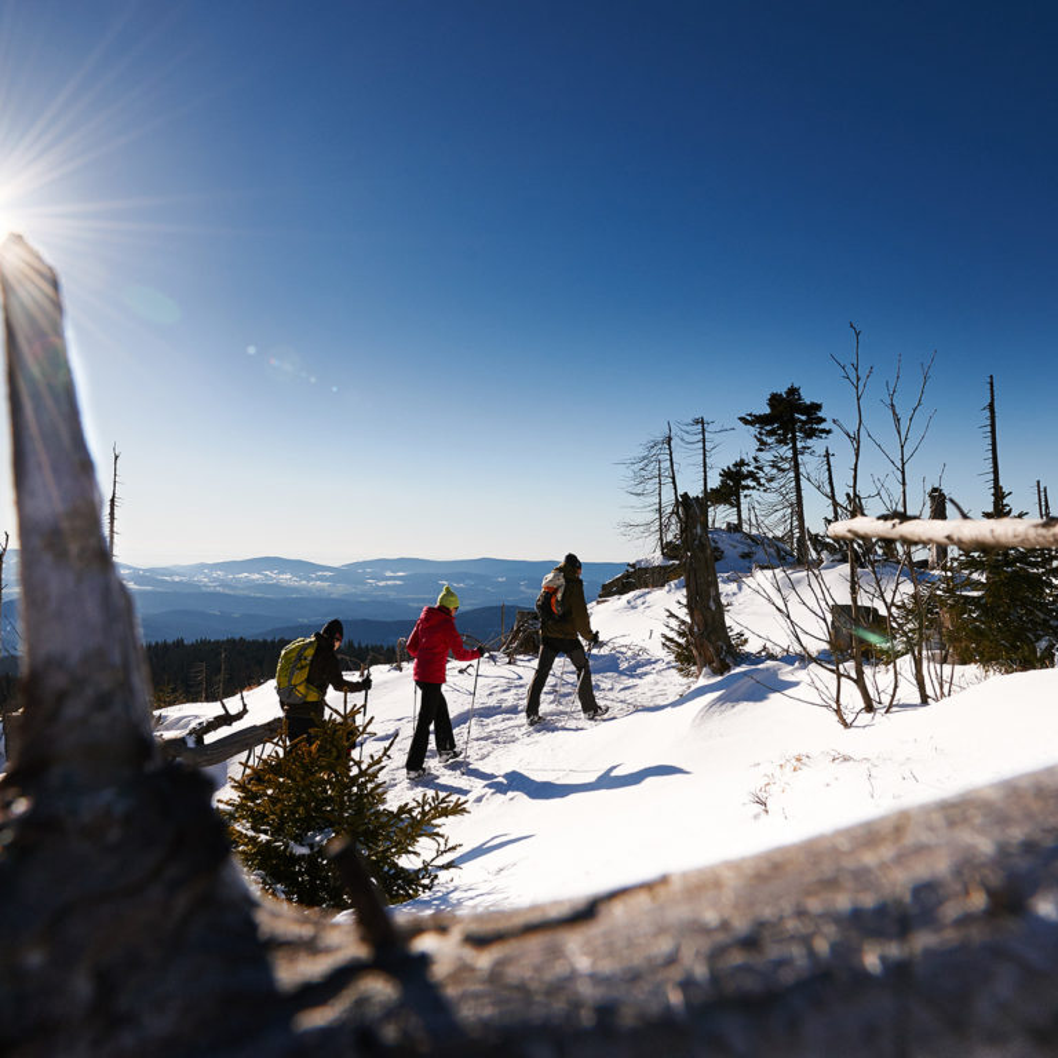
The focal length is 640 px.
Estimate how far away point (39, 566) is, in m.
1.564
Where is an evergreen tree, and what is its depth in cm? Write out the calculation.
Location: (334, 809)
Edge pixels: (223, 803), (455, 847)
Apparent size = √((455 − 223)² + (847 − 803)²) = 236 px
True size ≈ 141.6 cm
Distance from the camera = focal length × true size / apparent size = 640 × 141.6 / 236 = 384.0 cm
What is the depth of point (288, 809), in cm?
380.3
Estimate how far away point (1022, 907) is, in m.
1.375
